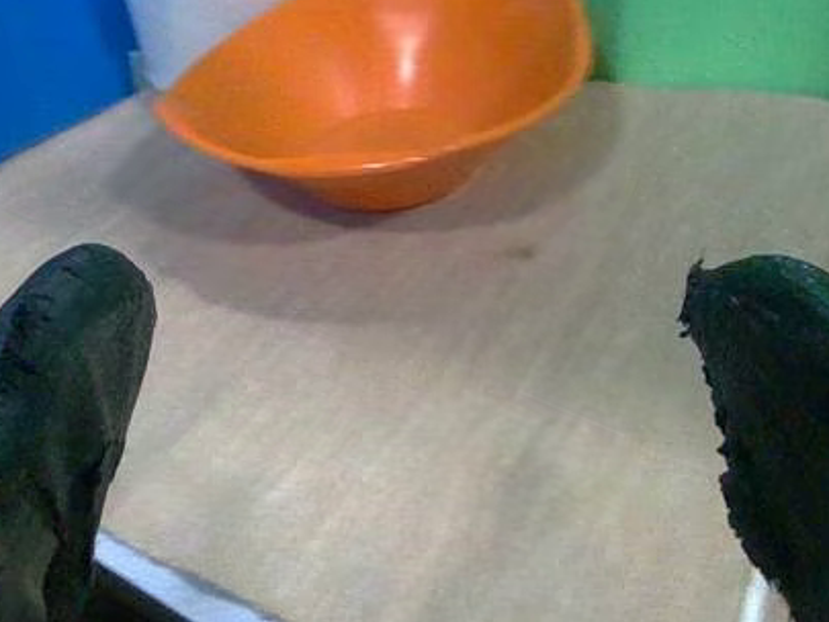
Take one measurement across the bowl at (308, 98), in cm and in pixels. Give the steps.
True size ≈ 17.8 cm
Edge pixels: (158, 98), (565, 98)
Size in the image = 565 - 158 = 407 px
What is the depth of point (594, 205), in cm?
35.3
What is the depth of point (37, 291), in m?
0.08
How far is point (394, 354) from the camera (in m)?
0.30
